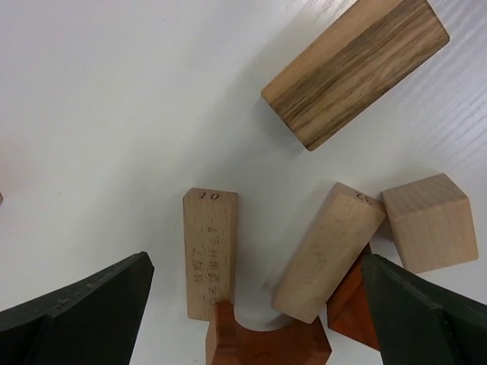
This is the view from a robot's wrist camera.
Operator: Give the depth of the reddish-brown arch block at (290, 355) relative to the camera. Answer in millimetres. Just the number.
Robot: 189
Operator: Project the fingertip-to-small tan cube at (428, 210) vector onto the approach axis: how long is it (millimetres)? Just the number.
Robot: 11
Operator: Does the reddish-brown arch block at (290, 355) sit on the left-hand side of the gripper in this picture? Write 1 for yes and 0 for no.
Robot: 0
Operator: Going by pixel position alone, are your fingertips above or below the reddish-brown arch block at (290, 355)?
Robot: above
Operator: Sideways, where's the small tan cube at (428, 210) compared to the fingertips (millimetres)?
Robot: right: 70
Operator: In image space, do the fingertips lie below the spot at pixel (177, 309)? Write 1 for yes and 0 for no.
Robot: 0
